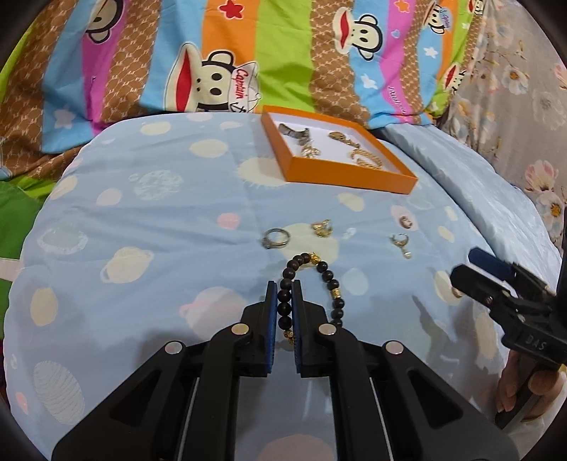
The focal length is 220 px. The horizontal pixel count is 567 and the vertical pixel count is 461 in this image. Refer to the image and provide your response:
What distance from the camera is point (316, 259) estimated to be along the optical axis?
0.546 ft

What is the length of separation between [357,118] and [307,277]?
1.544 feet

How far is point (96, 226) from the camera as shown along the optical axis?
5.46 inches

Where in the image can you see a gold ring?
(322, 227)

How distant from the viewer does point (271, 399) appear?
96 mm

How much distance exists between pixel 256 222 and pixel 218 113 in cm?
27.0

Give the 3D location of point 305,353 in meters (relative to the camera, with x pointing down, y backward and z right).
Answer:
(0.041, -0.065, 0.007)

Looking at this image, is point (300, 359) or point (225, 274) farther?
point (225, 274)

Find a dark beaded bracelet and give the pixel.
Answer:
(327, 280)

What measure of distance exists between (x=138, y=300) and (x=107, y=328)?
0.101 feet

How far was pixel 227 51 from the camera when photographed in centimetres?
34.8

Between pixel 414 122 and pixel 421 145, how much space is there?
0.262 metres

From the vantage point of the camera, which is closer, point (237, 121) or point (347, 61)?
point (237, 121)

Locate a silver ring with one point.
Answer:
(276, 238)

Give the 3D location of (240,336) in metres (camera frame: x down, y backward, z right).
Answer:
(0.037, -0.068, -0.015)

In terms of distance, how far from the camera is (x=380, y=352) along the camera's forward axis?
61 millimetres

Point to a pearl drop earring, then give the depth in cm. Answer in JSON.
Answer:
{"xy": [400, 243], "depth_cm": 21.0}

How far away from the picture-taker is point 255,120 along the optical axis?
34.5 cm

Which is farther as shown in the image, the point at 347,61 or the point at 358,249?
the point at 347,61

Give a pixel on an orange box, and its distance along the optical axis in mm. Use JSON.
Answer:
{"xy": [349, 181], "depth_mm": 253}

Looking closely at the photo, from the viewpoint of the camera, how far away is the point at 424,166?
0.411 meters

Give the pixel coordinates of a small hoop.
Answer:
(405, 222)

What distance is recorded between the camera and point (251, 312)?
0.289 feet
